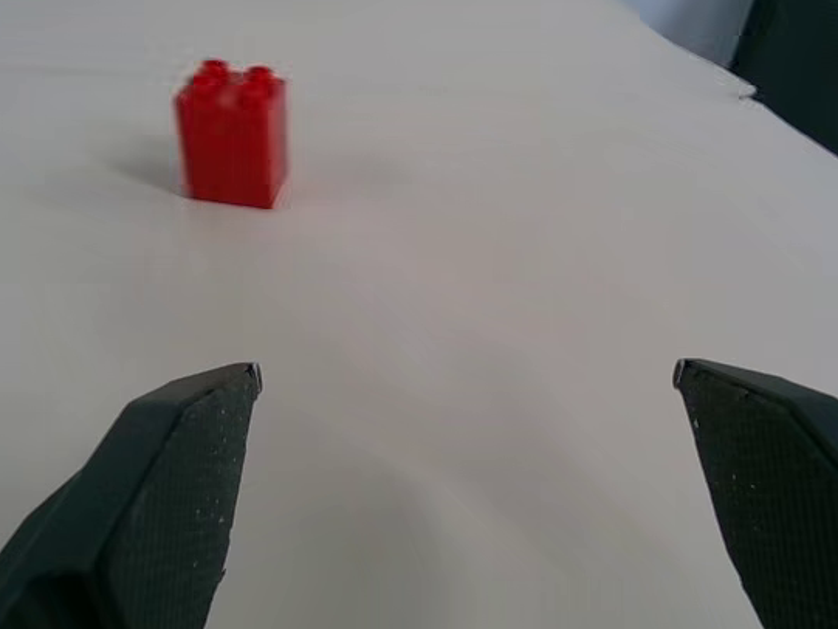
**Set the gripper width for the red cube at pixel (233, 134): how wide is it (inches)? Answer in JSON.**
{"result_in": 1.4}

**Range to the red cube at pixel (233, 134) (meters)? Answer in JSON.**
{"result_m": 0.201}

